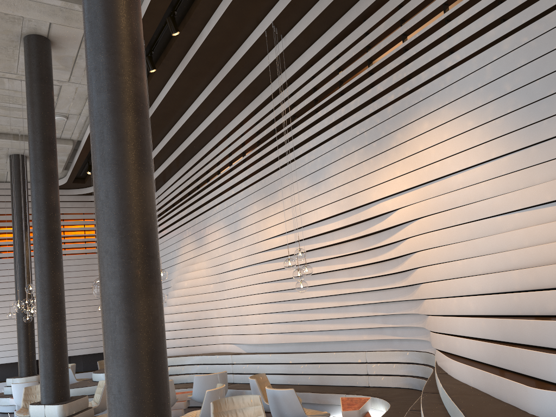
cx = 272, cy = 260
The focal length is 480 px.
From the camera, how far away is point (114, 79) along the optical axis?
9.70ft

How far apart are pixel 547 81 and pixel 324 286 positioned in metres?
4.17

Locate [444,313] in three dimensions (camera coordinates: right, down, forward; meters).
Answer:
(1.75, 0.54, 4.87)

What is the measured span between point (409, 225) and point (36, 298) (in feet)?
16.7

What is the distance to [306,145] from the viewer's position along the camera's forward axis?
7.13 meters

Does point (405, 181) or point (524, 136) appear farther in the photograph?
point (405, 181)

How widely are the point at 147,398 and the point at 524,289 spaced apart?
116 inches

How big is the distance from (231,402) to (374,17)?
194 inches

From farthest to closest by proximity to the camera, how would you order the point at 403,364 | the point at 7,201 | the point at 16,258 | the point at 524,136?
the point at 7,201, the point at 16,258, the point at 403,364, the point at 524,136

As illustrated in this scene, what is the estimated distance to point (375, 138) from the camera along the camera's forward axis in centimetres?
588

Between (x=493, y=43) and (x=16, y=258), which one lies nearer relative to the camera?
(x=493, y=43)

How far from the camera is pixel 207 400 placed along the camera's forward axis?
5956 mm

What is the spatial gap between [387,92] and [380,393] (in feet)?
13.1

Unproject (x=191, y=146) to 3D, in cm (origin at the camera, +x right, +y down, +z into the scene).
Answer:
(-179, -250, 1056)

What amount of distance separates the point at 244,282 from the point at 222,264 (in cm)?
98

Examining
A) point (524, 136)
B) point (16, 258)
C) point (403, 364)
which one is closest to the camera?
point (524, 136)

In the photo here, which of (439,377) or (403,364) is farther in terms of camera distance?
(403,364)

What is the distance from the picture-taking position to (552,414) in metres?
2.64

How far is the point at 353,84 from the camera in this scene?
6.31 m

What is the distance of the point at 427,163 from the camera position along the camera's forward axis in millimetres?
5203

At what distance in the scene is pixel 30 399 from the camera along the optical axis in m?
8.36

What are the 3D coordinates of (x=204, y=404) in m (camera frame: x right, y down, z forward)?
(-0.84, 1.79, 5.94)

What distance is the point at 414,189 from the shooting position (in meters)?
5.41
